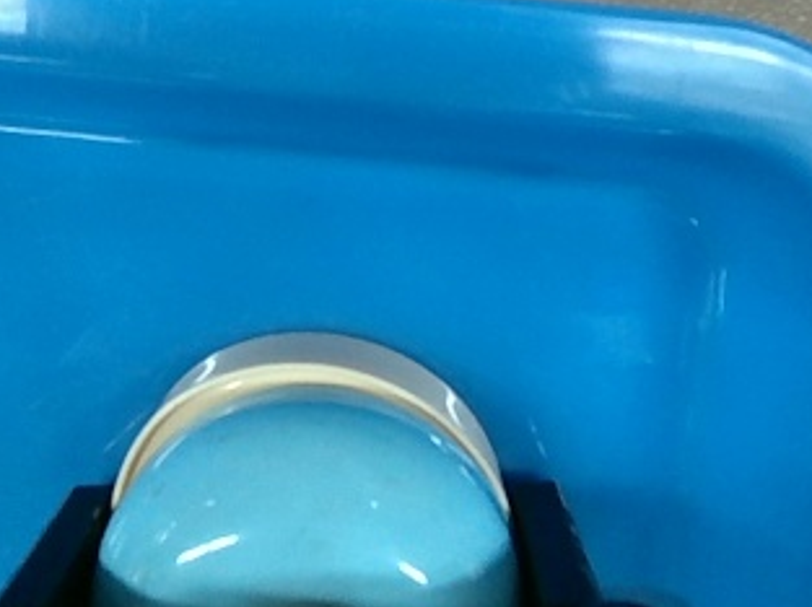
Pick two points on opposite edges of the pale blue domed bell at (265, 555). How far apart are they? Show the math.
Physical size ≈ 5.3 cm
Edge pixels: (99, 555), (514, 555)
Size in pixels = 514 − 99 = 415 px
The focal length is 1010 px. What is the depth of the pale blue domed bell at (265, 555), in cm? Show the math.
Distance from the camera = focal length × physical size / size in pixels = 1010 × 5.3 / 415 = 12.9 cm
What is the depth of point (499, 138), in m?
0.139
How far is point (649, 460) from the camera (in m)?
0.152
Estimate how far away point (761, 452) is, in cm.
13.6
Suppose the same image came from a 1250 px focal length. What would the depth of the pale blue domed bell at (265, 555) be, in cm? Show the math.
Distance from the camera = focal length × physical size / size in pixels = 1250 × 5.3 / 415 = 16.0 cm
